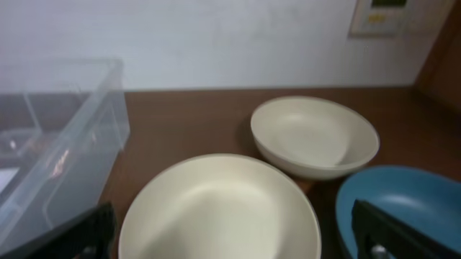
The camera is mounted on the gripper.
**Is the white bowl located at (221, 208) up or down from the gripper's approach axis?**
Down

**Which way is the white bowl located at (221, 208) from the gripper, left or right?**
Left!

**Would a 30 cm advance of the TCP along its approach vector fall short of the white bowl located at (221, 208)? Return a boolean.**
false

